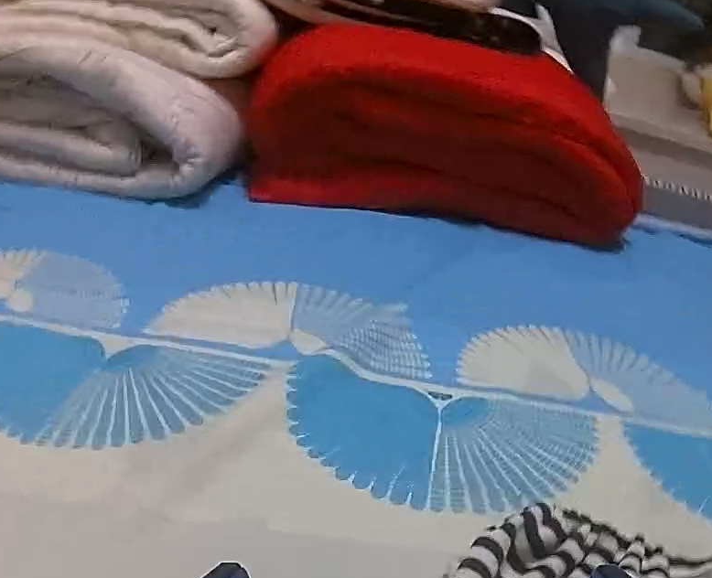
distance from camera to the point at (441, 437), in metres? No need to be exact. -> 0.52 m.
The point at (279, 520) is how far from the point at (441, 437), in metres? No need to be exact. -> 0.16 m.
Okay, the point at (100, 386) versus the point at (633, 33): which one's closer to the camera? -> The point at (100, 386).
